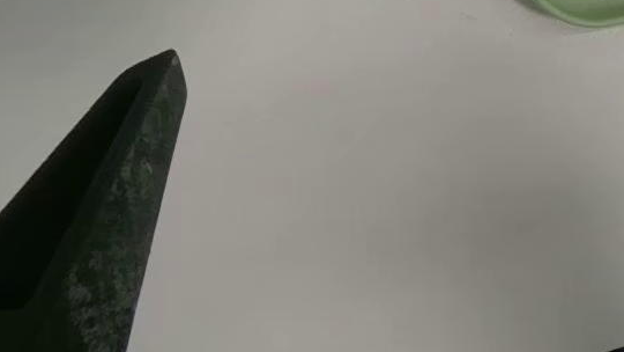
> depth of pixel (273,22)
0.283 m.
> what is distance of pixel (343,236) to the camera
0.303 m.
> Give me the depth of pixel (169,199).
0.298 m.
